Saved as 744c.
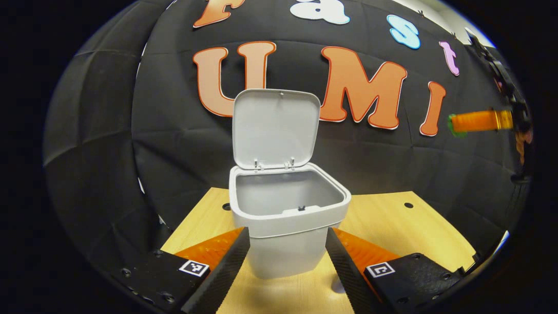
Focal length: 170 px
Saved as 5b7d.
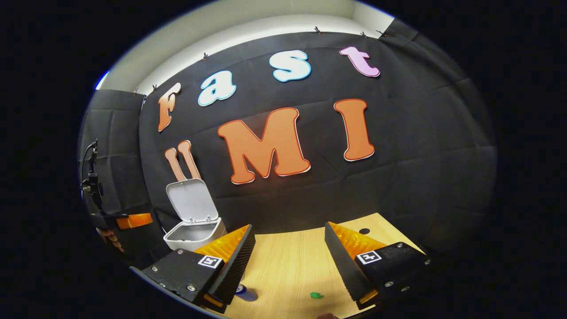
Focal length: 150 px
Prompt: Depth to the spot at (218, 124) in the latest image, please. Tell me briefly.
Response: About 57.3 cm from the camera.

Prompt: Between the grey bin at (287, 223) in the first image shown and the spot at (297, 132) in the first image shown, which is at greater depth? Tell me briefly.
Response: The spot at (297, 132) in the first image shown is further away.

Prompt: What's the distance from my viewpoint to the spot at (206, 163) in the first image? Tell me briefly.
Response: Approximately 66.7 cm.

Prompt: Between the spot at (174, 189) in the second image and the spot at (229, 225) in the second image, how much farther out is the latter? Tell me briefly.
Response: 15.0 cm farther.

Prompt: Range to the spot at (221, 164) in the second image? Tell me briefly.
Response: The camera is 61.3 cm from the spot at (221, 164) in the second image.

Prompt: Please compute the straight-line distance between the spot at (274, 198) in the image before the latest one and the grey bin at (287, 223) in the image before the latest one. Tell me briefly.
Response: Close to 24.1 cm.

